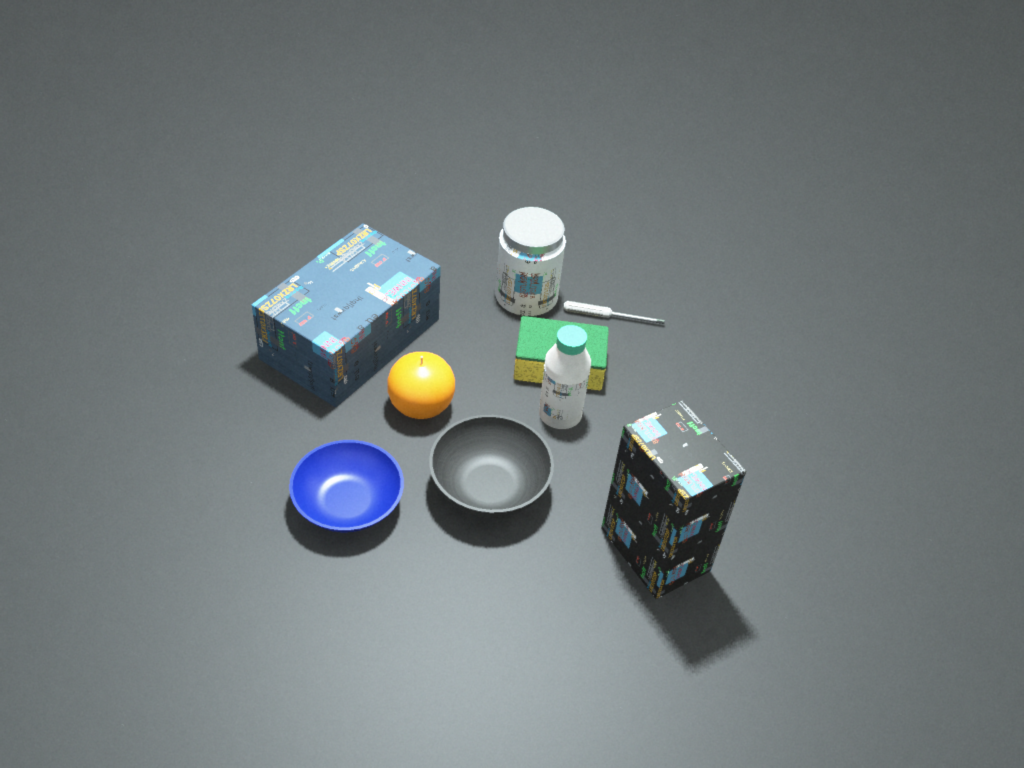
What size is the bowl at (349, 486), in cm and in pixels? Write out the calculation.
Real size ≈ 11.0 cm
Endpoints: (290, 486), (403, 486)
Apparent size = 403 - 290 = 113 px
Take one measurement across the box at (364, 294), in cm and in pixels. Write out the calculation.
Real size ≈ 19.9 cm
Endpoints: (277, 370), (414, 252)
Apparent size = √((414 - 277)² + (370 - 252)²) = 181 px
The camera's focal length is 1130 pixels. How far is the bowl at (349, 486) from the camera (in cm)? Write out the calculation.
Distance = focal length · real size / apparent size = 1130 · 11.0 / 113 = 110.0 cm
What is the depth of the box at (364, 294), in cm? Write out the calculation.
Distance = focal length · real size / apparent size = 1130 · 19.9 / 181 = 124.2 cm
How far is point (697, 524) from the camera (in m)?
1.007
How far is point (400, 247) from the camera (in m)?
1.266
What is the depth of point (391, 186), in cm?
147.4
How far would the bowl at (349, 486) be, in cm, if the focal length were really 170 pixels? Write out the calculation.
Distance = focal length · real size / apparent size = 170 · 11.0 / 113 = 16.5 cm
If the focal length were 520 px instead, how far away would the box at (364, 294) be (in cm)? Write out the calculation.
Distance = focal length · real size / apparent size = 520 · 19.9 / 181 = 57.2 cm
